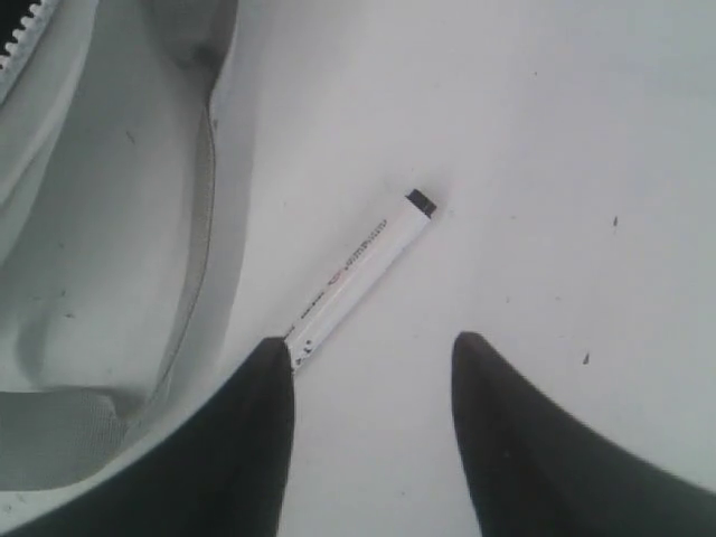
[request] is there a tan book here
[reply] no
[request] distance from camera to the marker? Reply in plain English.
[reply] 21.4 centimeters.
